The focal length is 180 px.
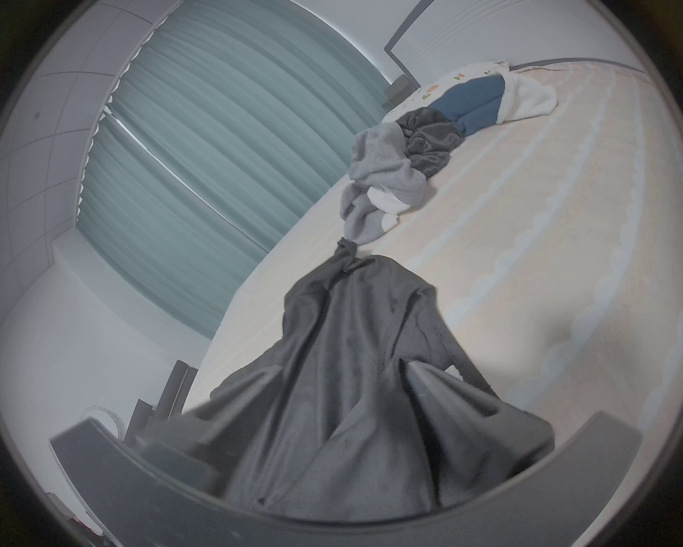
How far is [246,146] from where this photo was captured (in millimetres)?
1116

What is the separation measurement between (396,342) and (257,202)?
1542 millimetres

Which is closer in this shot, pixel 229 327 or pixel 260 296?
pixel 260 296

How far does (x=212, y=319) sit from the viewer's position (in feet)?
6.354

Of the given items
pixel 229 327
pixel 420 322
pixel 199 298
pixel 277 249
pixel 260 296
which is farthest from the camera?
pixel 199 298

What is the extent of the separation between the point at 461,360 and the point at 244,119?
66.37 inches

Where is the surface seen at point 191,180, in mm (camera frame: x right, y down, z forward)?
(-1236, -771, 1152)

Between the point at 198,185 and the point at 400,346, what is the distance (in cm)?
178.9

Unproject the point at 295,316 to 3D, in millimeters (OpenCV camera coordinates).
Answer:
(-64, 60, 252)

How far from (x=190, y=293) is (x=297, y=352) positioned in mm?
2206

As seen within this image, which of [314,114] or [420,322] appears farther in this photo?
[314,114]

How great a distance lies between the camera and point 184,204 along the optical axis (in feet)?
4.059

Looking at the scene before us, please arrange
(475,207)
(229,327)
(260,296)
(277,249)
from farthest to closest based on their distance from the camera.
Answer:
(277,249) > (229,327) > (260,296) > (475,207)

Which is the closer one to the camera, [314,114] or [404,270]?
[404,270]

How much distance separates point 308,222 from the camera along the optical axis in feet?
2.730

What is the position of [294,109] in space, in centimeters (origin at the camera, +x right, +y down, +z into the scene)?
(-33.8, -117.9, 102.8)

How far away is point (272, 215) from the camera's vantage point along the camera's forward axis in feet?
4.687

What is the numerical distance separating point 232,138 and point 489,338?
169.6cm

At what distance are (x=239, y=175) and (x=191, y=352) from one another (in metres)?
2.140

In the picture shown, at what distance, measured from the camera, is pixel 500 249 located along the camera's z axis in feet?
0.413

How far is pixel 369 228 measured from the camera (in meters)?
0.298

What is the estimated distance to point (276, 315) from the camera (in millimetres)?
390

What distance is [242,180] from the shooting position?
124.1 centimetres
